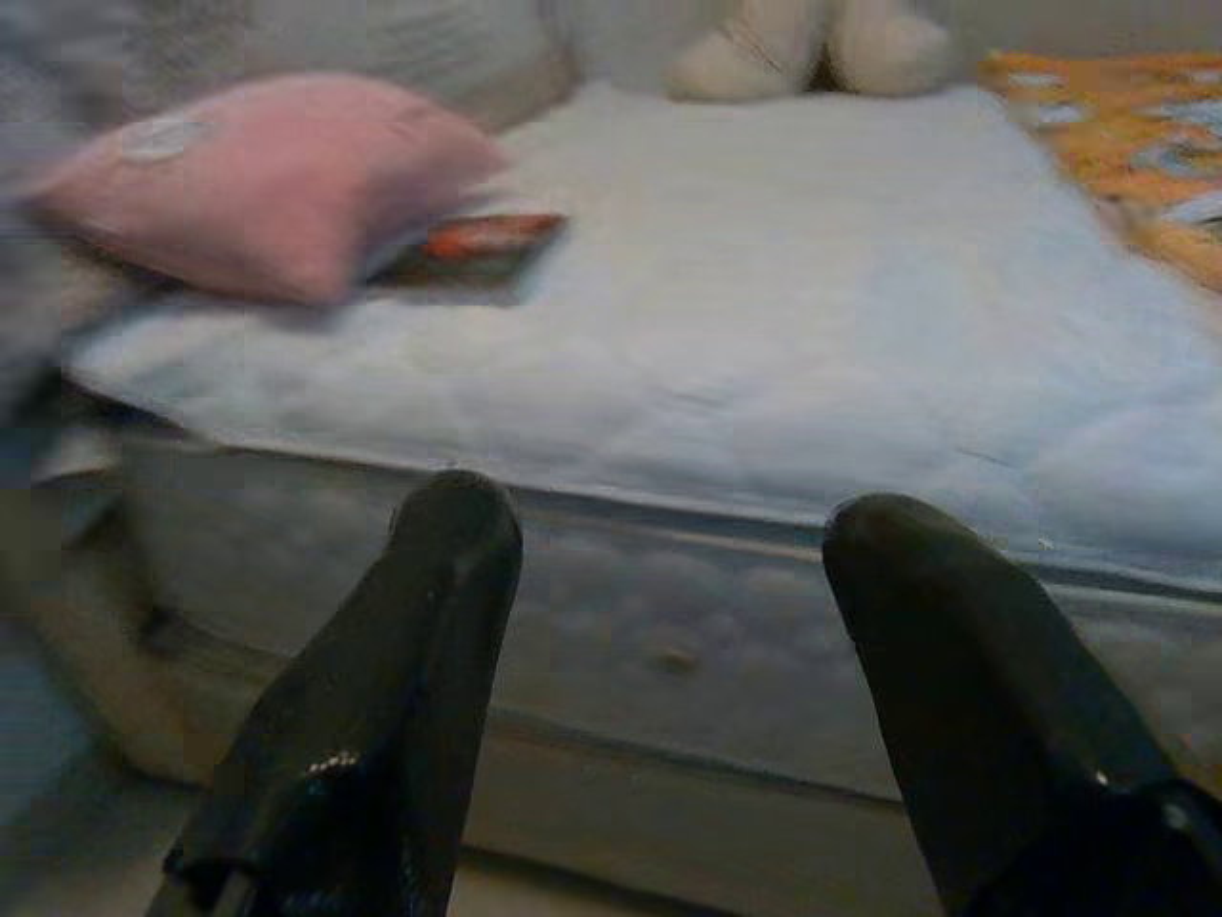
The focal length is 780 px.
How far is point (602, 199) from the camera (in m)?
0.839
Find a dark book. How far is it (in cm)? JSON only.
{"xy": [480, 247], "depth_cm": 72.1}
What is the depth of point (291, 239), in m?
0.613
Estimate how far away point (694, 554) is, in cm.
51.4
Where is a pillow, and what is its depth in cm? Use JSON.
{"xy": [258, 182], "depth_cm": 61.9}
